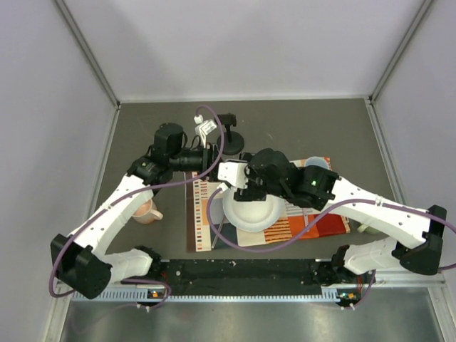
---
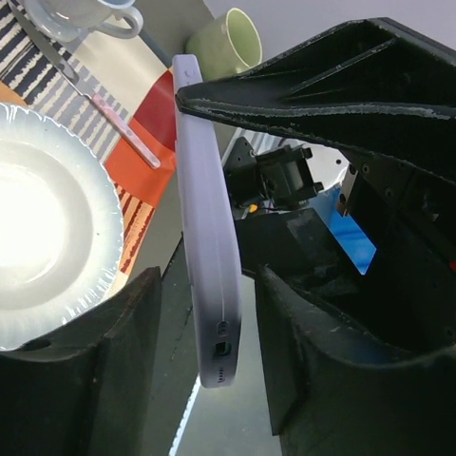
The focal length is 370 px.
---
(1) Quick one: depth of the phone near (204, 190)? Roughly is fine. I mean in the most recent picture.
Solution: 11 cm
